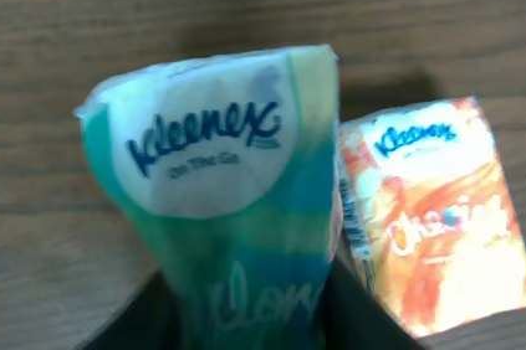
From the tips of the fingers, how far is it to the orange-red packet seen at (433, 227) (cm)?
Answer:
About 7.1 cm.
